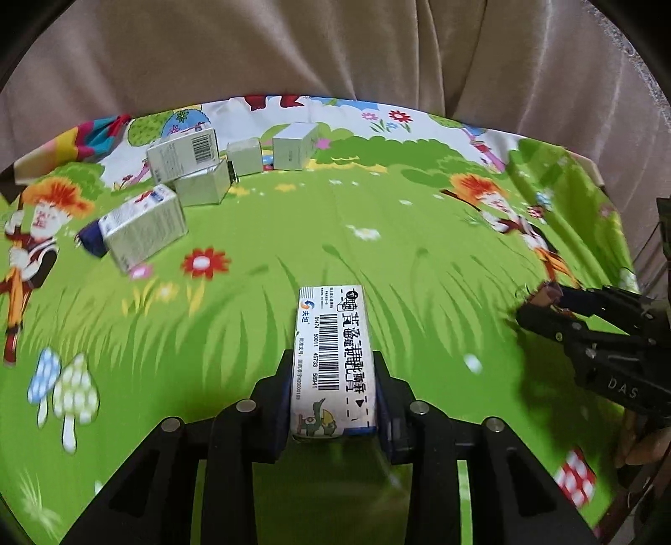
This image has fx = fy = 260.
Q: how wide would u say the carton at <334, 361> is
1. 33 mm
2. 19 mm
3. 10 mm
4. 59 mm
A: 1. 33 mm
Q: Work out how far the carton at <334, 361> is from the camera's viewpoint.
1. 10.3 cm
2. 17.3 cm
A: 1. 10.3 cm
